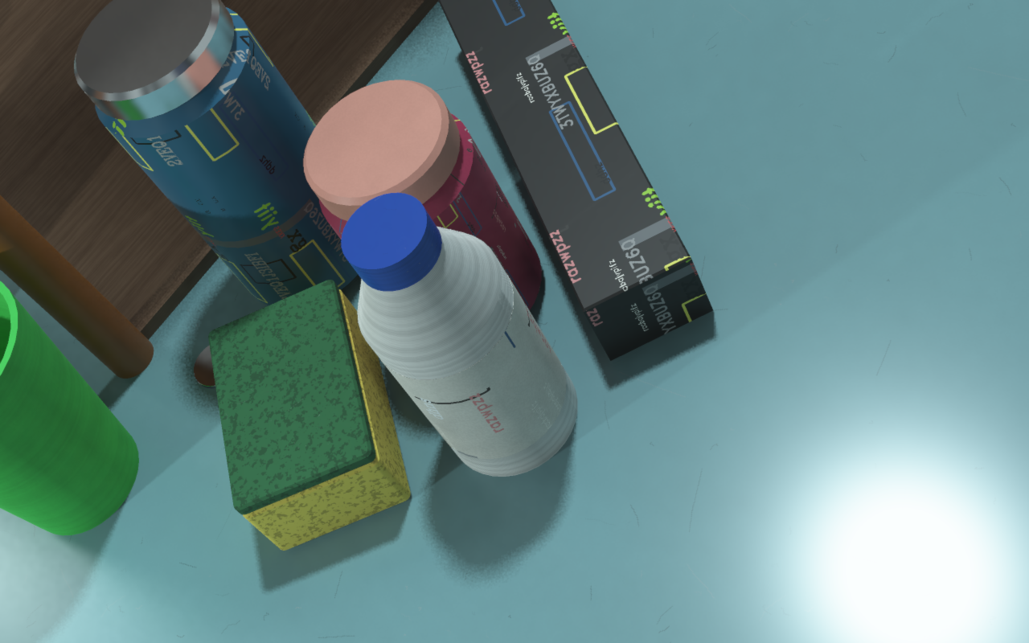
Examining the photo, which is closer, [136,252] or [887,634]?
[887,634]

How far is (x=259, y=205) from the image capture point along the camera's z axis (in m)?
0.58

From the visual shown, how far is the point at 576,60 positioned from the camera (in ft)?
2.00

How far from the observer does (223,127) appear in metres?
0.54

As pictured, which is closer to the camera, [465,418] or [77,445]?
[465,418]

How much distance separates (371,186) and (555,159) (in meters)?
0.10

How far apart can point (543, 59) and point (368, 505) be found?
0.656 feet

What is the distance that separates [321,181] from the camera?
0.52m

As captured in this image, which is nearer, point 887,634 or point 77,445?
point 887,634

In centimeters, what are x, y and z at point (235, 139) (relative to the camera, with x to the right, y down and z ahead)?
(-10.4, -6.8, 55.0)

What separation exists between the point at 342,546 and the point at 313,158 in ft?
0.49

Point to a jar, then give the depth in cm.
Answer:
[214, 137], 54.4 cm

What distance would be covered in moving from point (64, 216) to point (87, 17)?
0.456ft

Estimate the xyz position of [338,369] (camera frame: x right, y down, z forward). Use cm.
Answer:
(-6.7, 1.8, 56.1)

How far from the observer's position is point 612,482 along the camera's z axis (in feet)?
1.78

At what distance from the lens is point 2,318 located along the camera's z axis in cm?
58.2

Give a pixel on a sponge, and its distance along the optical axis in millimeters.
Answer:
(305, 418), 554 millimeters

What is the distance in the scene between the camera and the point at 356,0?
2.376 feet

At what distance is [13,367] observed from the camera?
535mm
